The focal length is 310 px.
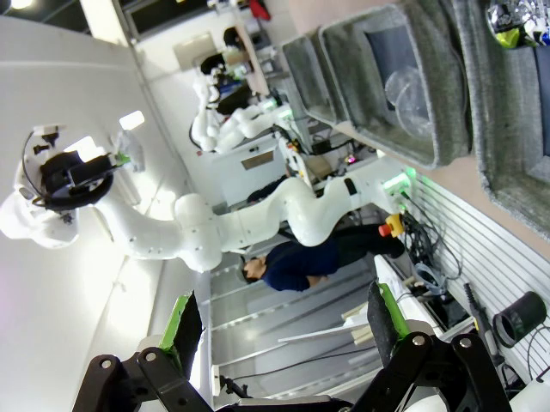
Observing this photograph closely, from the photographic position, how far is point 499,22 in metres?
0.17

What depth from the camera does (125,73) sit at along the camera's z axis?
4534mm

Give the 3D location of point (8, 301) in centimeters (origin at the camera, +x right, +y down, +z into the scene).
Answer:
(-147.9, 48.7, 124.5)

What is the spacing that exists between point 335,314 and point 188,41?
213.19 inches

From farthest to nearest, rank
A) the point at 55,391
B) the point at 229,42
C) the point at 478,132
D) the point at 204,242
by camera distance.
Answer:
the point at 229,42 > the point at 55,391 > the point at 204,242 > the point at 478,132

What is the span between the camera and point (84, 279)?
205.5cm

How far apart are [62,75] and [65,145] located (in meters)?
0.90

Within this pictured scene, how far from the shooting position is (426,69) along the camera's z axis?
0.973 ft

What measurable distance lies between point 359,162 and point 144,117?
3.80 m

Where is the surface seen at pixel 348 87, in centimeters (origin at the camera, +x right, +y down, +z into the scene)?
(14.7, -24.8, 56.4)

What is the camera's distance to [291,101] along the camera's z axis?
215.5 centimetres

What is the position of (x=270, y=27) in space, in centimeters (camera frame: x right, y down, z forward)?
(-4.5, -314.8, 460.9)

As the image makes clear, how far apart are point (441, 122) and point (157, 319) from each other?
3078mm

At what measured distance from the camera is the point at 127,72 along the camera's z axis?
4.64m

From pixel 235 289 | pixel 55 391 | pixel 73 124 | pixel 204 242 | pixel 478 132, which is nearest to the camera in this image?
pixel 478 132

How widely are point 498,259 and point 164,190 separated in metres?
4.48

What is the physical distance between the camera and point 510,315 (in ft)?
1.50

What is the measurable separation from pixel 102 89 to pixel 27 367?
3.49m

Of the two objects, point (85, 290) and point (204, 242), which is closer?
point (204, 242)

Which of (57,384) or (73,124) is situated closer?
(57,384)

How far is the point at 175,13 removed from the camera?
5.02 m

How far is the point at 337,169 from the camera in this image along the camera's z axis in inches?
109.30

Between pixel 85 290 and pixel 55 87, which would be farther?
pixel 55 87
